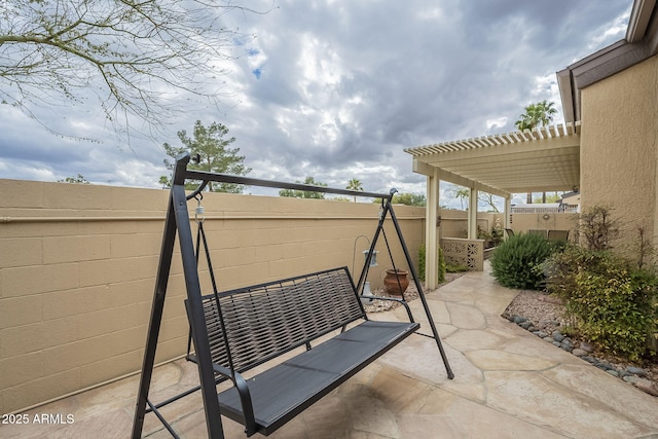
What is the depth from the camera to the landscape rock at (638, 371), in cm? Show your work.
Opposite edges: (625, 369), (647, 374)
Physical size across the line of sight ≈ 19.7 cm
Size in pixels = √((647 − 625)² + (374 − 369)²) = 23 px
Focal length ≈ 300 px
Depth = focal length × physical size / size in pixels = 300 × 19.7 / 23 = 257.0 cm
